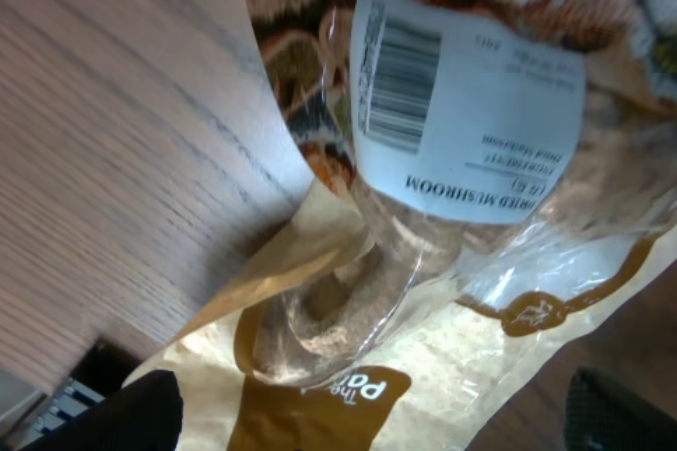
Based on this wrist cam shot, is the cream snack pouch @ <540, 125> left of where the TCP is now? no
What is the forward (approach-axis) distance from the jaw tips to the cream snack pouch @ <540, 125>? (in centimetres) The cream snack pouch @ <540, 125>: 2.0 cm.
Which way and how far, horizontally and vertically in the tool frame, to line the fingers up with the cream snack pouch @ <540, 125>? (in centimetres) Shift 3.8 cm right and 5.2 cm up.
